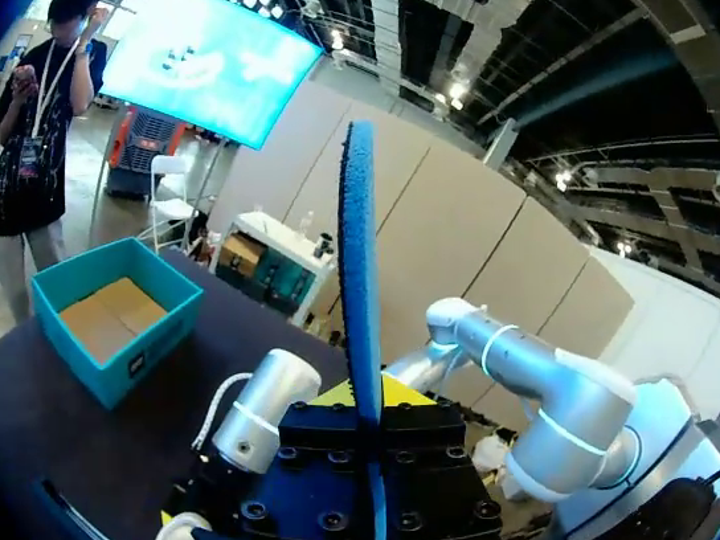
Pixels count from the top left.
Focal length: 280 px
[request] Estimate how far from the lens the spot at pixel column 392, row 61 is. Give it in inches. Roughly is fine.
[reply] Roughly 216 in from the viewpoint.
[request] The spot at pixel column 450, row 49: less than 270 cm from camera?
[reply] No.
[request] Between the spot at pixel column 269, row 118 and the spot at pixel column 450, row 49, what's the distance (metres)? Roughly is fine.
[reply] I get 5.54 m.
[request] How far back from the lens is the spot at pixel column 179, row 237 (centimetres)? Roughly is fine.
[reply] I'd say 225 cm.
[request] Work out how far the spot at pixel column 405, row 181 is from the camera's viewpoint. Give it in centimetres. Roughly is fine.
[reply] Maybe 202 cm.
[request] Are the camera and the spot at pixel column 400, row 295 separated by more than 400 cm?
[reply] No.
